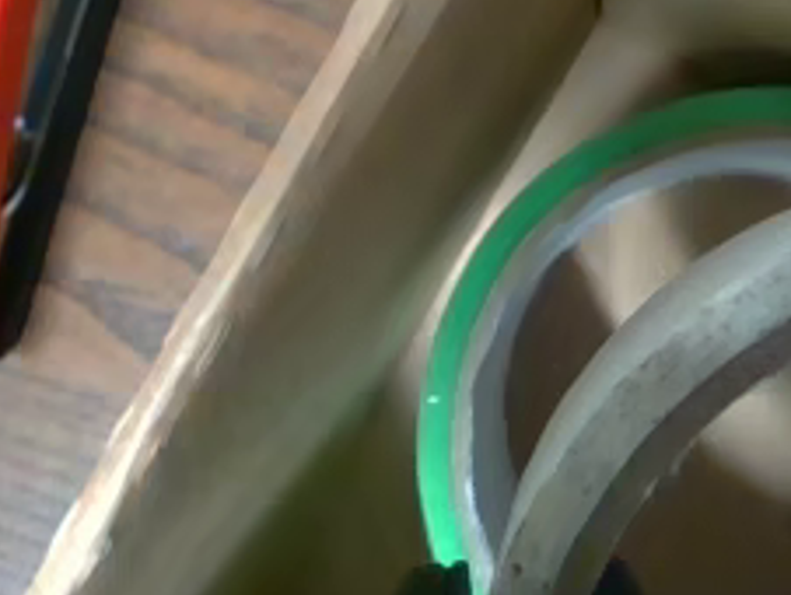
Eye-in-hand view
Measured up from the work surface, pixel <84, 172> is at 0.0 centimeters.
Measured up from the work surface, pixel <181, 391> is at 9.9 centimeters.
